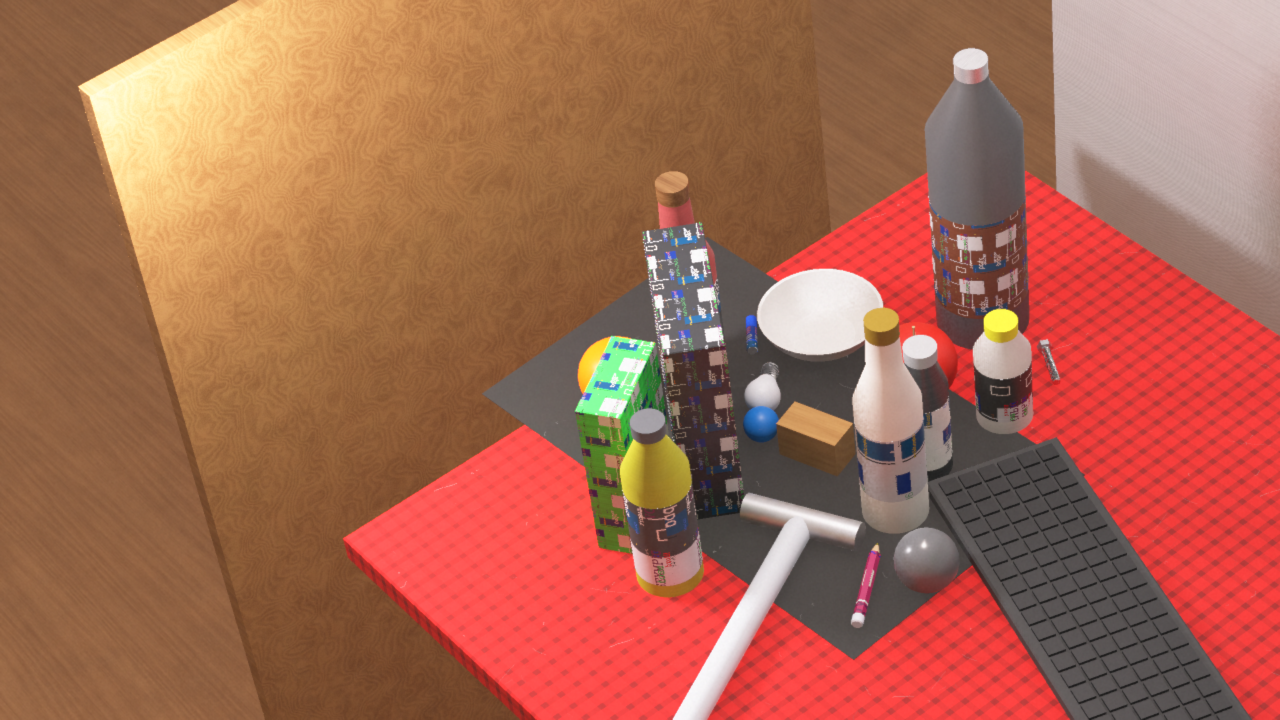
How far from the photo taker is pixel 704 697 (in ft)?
8.66

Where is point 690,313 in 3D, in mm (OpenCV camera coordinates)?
(44, -40, 2713)

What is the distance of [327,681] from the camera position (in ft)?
11.06

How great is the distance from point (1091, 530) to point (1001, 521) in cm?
7.9

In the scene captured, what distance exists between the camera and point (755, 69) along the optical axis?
10.875ft

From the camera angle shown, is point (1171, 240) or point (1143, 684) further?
point (1171, 240)

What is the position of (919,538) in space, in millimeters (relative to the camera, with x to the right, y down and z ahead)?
(240, 153, 2699)

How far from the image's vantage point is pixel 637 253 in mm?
3343

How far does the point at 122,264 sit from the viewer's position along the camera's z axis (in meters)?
4.48

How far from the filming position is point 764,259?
348.6 cm

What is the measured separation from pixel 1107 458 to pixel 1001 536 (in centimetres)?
14.6

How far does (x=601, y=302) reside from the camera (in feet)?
10.98

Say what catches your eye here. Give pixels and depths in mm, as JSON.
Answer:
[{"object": "box", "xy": [695, 365], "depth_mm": 2692}]

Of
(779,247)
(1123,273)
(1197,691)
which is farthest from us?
(779,247)

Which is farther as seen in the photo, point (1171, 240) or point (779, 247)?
point (779, 247)

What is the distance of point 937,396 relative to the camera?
2756 mm

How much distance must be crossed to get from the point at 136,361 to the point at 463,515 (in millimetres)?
1564

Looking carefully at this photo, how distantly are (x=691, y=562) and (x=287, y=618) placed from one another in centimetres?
68.5
